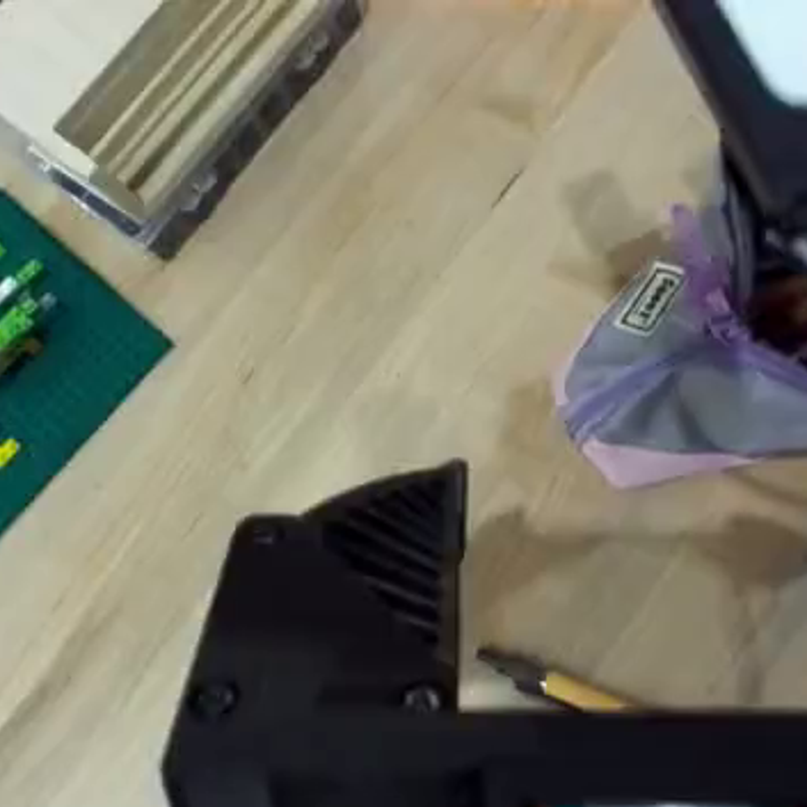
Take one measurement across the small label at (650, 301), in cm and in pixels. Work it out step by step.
Real size ≈ 3.6 cm
Edge pixels: (631, 332), (673, 267)
Size in pixels = √((673 − 631)² + (332 − 267)²) = 77 px
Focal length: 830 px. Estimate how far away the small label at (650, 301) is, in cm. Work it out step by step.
Depth = focal length × real size ÷ size in pixels = 830 × 3.6 ÷ 77 = 38.8 cm
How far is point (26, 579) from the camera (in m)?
0.450
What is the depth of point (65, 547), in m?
0.451
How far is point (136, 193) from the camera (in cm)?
44.0
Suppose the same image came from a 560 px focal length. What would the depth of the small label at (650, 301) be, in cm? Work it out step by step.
Depth = focal length × real size ÷ size in pixels = 560 × 3.6 ÷ 77 = 26.2 cm
